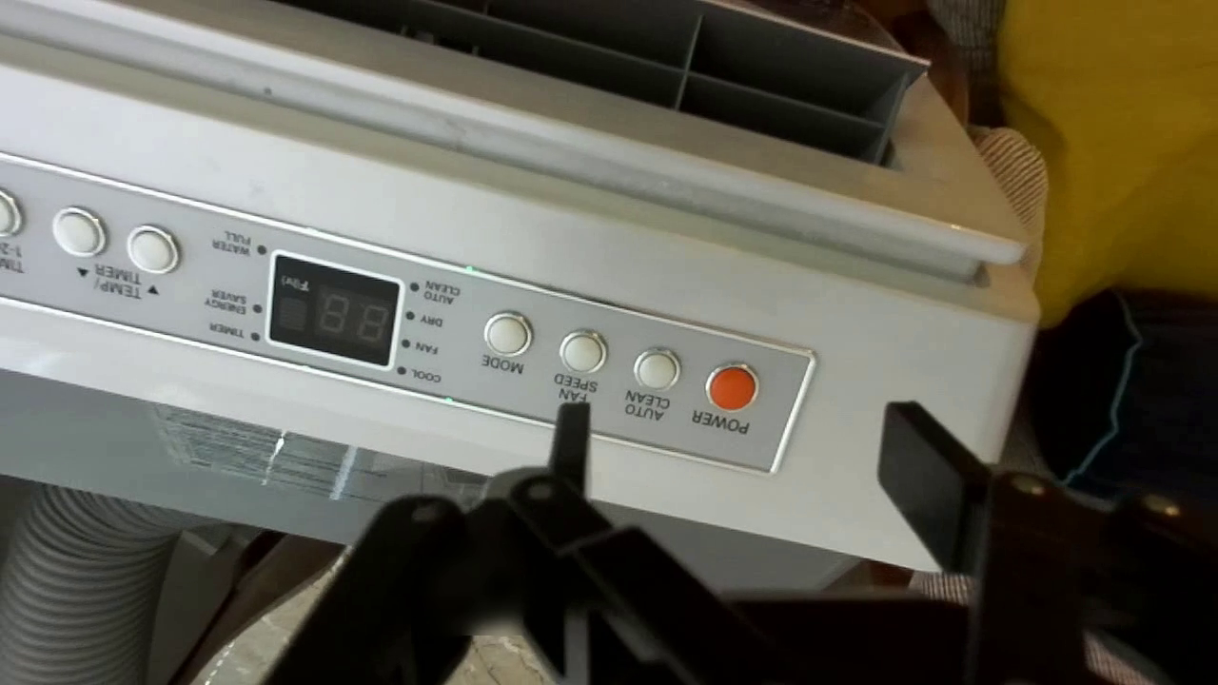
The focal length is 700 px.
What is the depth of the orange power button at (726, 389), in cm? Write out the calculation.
Actual size ≈ 1.6 cm
Edges: (709, 394), (756, 382)
Size in pixels = √((756 − 709)² + (394 − 382)²) = 49 px
Depth = focal length × actual size ÷ size in pixels = 700 × 1.6 ÷ 49 = 22.9 cm
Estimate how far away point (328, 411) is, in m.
0.242
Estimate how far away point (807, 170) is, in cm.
23.1
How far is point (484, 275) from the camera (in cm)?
22.4
